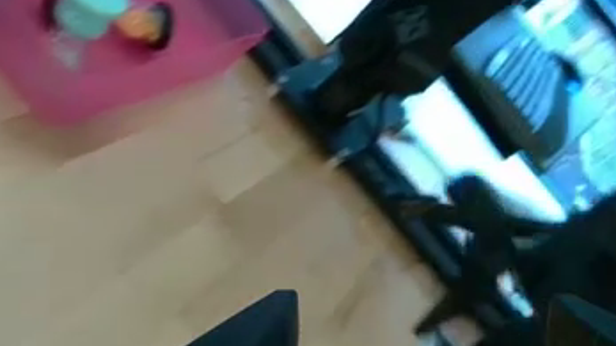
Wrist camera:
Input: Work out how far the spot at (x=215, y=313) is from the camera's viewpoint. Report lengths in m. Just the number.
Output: 0.459
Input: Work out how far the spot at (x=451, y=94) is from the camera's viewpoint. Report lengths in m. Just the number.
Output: 1.007
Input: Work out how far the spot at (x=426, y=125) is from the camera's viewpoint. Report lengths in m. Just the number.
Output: 0.896
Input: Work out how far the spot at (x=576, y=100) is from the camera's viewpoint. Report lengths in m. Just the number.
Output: 1.251
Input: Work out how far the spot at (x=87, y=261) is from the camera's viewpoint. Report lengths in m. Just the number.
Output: 0.419
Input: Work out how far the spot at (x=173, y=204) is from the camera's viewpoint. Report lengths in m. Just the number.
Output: 0.495
